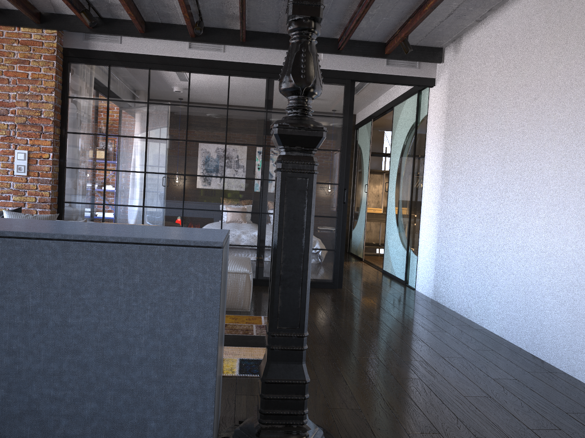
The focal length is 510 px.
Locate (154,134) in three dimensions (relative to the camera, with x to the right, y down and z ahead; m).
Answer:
(-1.50, -0.95, 5.51)

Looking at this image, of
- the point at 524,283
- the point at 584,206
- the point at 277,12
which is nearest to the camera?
the point at 584,206

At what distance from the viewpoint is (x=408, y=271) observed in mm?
6371

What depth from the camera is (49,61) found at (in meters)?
5.19

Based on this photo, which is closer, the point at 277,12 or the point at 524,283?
the point at 524,283

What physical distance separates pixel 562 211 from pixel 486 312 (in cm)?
127

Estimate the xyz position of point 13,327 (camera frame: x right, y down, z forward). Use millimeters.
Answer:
(-878, 332, 1594)

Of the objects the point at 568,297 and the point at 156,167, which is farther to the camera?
the point at 156,167

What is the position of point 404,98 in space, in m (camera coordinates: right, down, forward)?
(1.50, -1.66, 6.80)

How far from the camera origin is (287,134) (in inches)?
74.7

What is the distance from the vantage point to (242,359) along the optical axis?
305 cm

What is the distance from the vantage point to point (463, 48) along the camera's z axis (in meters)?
5.02

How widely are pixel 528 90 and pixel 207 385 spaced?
10.9ft

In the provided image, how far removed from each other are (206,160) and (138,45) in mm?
1410

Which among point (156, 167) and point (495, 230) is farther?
point (156, 167)

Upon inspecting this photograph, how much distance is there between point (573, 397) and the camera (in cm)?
276

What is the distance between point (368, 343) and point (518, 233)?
1426 millimetres

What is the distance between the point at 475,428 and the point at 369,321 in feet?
6.42

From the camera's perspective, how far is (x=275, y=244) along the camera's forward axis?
1943mm

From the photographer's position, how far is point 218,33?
5274 millimetres

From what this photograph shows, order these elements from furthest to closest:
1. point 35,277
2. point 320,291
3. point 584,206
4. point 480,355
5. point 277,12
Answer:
1. point 320,291
2. point 277,12
3. point 480,355
4. point 584,206
5. point 35,277

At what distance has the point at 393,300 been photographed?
5.28m

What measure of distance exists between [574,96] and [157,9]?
146 inches
